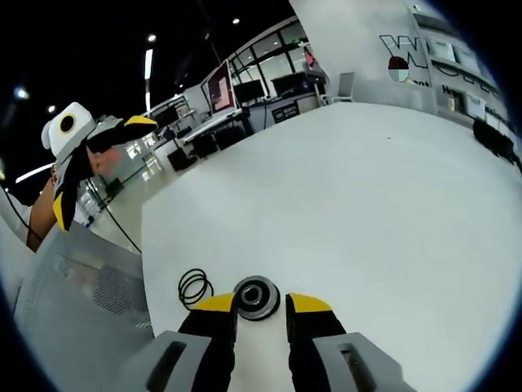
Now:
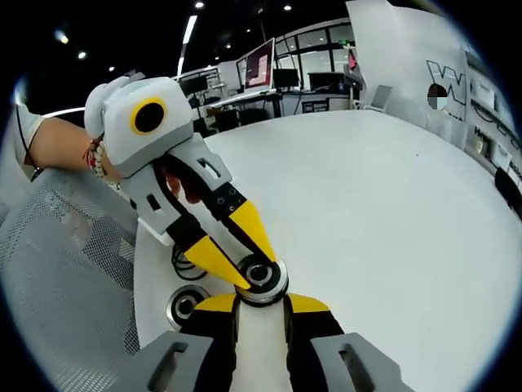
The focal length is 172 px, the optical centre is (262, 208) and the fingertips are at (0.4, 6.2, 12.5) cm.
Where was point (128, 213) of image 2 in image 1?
[131, 259]
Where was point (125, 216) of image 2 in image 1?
[128, 263]
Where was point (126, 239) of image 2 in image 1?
[134, 284]
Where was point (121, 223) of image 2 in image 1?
[127, 269]
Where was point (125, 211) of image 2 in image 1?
[127, 258]
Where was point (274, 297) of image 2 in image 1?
[269, 311]
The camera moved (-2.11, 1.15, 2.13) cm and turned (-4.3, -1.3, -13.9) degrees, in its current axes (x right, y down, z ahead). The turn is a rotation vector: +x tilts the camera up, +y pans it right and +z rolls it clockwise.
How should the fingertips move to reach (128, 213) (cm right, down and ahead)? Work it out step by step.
Same point in image 1: (131, 259)
Lens distortion: too large to triangulate
Estimated depth ≈ 23.2 cm
Right of the camera ≈ -23.3 cm
Down from the camera ≈ 0.9 cm
Offset = (right, down, depth) - fingertips = (-23.3, 0.9, 23.2) - (0.4, 6.2, 12.5) = (-23.7, -5.3, 10.7) cm
Is that point where the fingertips would close? no
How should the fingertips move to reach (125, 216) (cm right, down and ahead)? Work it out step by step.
Same point in image 1: (128, 263)
Lens distortion: too large to triangulate
Estimated depth ≈ 22.1 cm
Right of the camera ≈ -23.1 cm
Down from the camera ≈ 1.4 cm
Offset = (right, down, depth) - fingertips = (-23.1, 1.4, 22.1) - (0.4, 6.2, 12.5) = (-23.5, -4.8, 9.6) cm
Is that point where the fingertips would close? no
